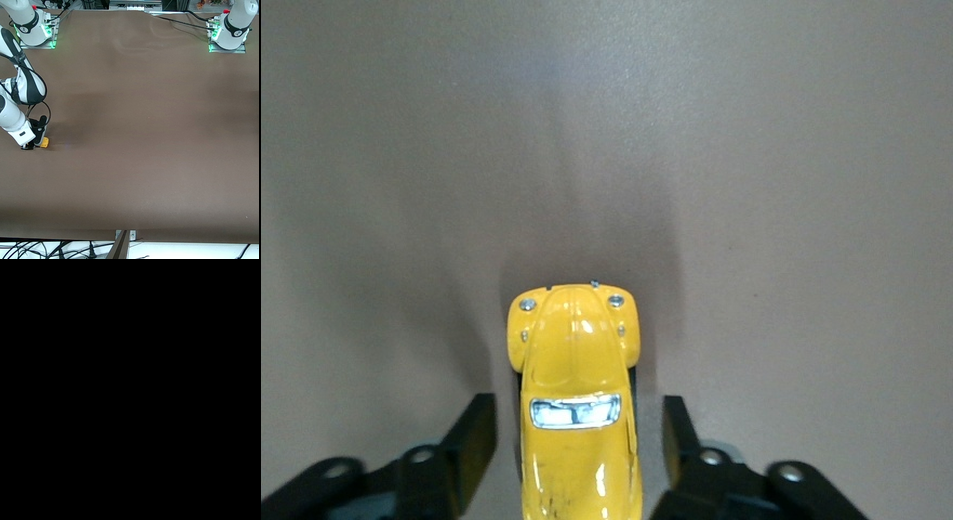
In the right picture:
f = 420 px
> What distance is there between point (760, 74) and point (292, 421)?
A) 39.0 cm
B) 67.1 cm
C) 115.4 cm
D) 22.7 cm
D
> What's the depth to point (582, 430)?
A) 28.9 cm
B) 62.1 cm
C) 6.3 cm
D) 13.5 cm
D
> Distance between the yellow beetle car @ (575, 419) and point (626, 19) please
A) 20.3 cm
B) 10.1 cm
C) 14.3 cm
C
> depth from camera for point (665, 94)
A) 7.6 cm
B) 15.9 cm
B
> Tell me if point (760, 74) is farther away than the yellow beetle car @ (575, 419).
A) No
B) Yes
B
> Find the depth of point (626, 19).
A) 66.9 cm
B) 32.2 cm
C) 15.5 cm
C
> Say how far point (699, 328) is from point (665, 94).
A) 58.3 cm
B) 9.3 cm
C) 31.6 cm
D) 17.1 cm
B
